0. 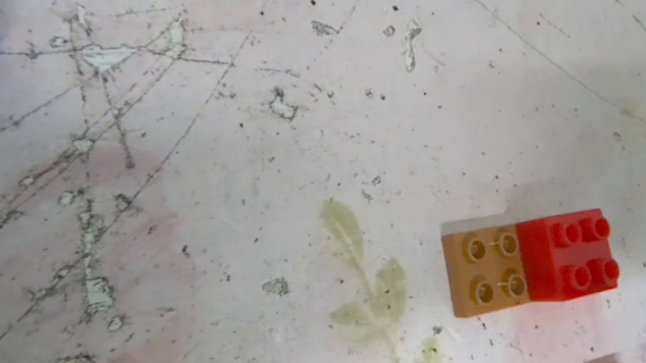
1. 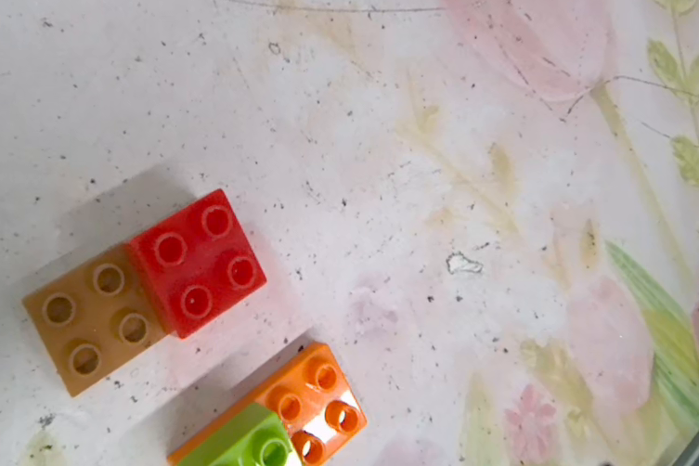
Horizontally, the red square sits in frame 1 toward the left.
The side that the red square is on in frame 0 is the right.
